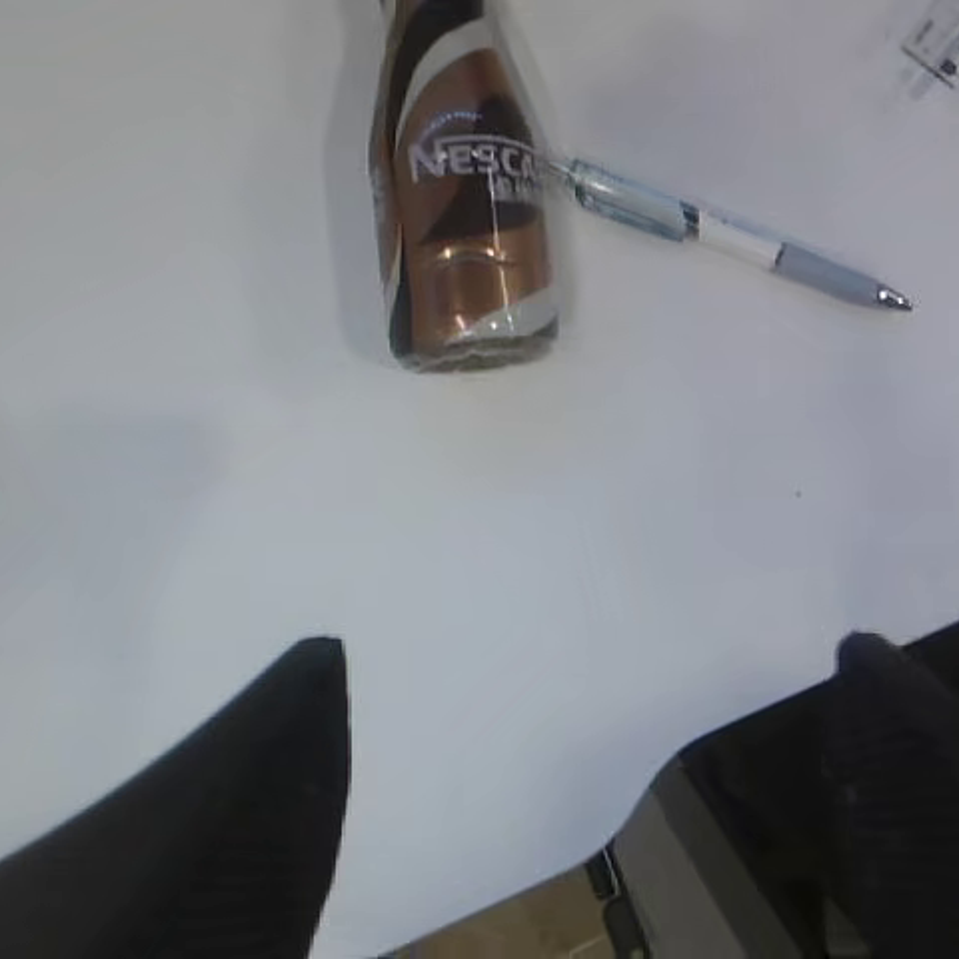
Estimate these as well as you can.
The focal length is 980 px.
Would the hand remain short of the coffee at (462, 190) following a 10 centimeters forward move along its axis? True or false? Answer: true
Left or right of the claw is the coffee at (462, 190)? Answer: left
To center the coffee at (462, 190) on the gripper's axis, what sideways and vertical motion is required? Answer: left by 3.8 centimeters and up by 3.6 centimeters
